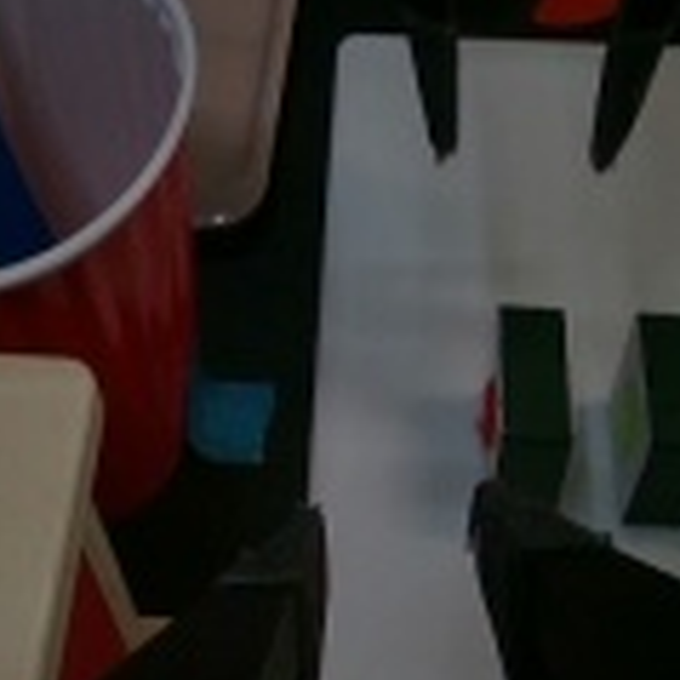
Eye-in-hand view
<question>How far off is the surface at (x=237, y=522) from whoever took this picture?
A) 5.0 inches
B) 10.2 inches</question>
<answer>B</answer>
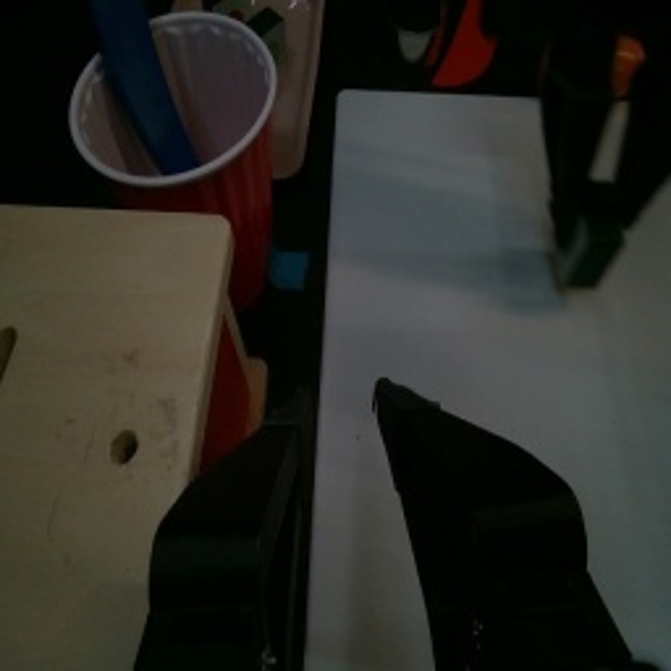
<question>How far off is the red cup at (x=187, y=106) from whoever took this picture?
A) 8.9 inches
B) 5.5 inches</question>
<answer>A</answer>
